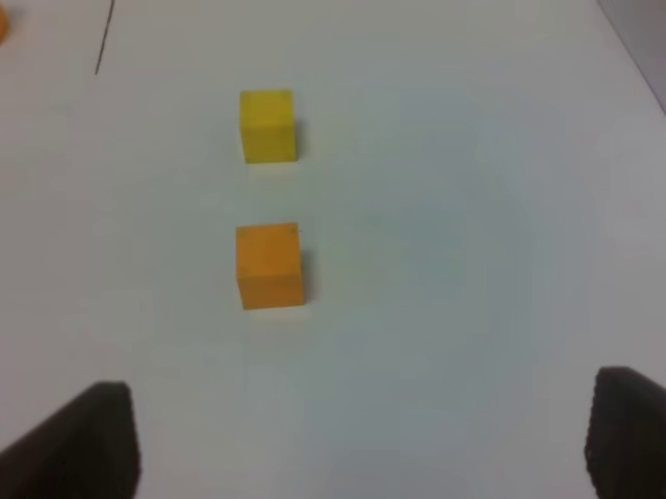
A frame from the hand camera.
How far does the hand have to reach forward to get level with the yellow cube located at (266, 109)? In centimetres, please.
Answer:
37.6 cm ahead.
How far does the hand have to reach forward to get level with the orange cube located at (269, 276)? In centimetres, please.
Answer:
24.8 cm ahead.
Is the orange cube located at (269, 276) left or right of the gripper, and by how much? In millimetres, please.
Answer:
That's 35 mm to the left.
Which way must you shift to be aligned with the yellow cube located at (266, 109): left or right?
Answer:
From what I can see, left.
